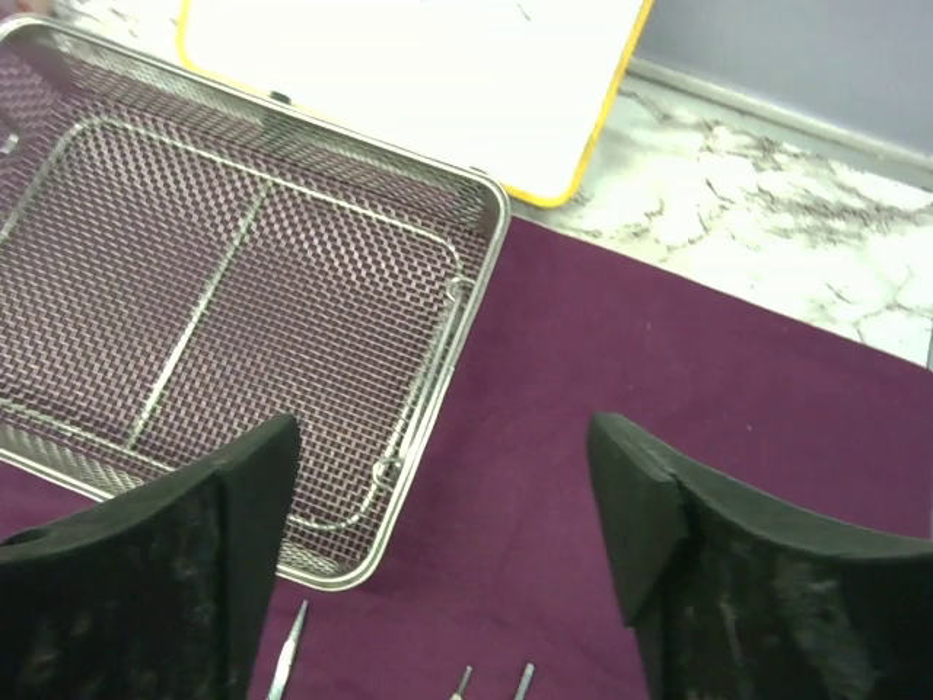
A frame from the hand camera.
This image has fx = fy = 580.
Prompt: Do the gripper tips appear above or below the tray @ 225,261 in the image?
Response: below

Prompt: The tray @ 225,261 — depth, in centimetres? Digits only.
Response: 39.5

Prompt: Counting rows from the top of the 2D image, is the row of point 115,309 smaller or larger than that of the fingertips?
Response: smaller

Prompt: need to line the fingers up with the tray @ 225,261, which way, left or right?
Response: left

